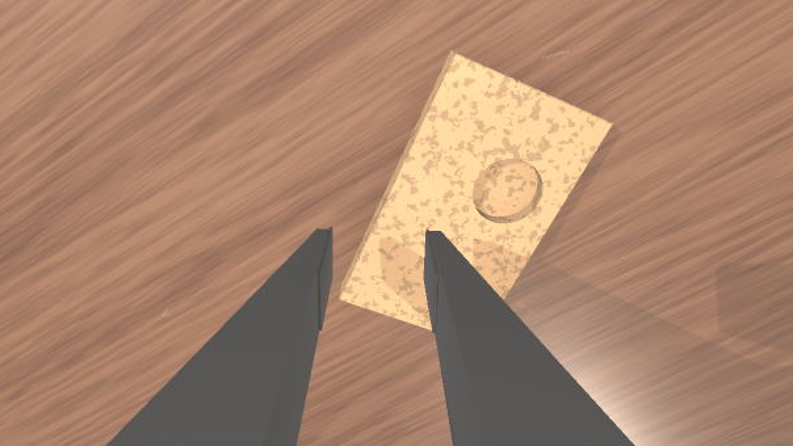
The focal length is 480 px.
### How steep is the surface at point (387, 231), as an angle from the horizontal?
0°

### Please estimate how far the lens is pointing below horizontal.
63°

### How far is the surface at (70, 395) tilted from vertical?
90°

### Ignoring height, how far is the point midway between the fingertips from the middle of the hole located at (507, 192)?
4.4 centimeters

